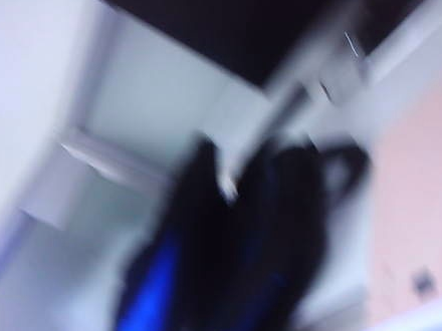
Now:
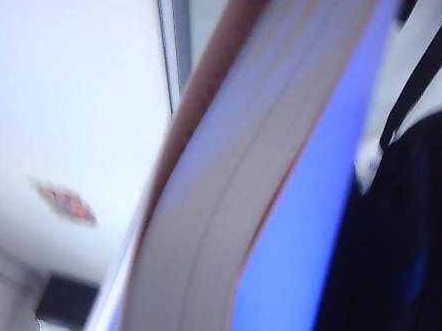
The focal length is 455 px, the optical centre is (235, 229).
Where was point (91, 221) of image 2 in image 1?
out of view
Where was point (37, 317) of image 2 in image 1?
out of view
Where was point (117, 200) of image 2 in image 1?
out of view
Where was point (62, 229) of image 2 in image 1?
out of view
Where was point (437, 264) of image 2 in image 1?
[282, 207]
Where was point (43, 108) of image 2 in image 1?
out of view
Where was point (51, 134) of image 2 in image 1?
out of view
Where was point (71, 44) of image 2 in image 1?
out of view
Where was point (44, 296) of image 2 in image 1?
out of view
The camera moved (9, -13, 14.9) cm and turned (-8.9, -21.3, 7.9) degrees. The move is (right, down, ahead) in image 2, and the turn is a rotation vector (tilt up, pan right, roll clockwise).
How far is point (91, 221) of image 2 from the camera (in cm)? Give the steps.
Same point in image 1: out of view, so can't triangulate
Estimated depth ≈ 202.2 cm
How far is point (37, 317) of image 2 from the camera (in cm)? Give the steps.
Same point in image 1: out of view, so can't triangulate
Estimated depth ≈ 416.7 cm
